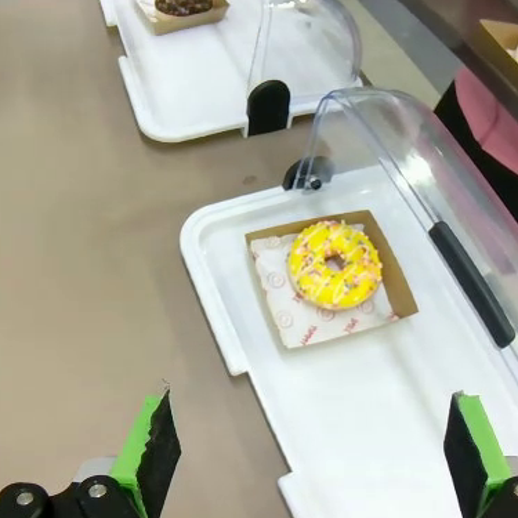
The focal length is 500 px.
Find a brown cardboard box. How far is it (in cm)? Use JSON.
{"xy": [500, 36], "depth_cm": 45.5}
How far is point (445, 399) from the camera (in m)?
0.47
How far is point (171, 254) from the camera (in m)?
0.51
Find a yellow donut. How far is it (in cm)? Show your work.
Pixel: (332, 288)
Endpoints: (293, 245), (376, 287)
Span in pixels = √((376 - 293)² + (287 - 245)²) = 93 px
Real span ≈ 9.2 cm
Depth = focal length × real span / span in pixels = 500 × 9.2 / 93 = 49.5 cm
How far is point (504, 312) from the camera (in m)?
0.30
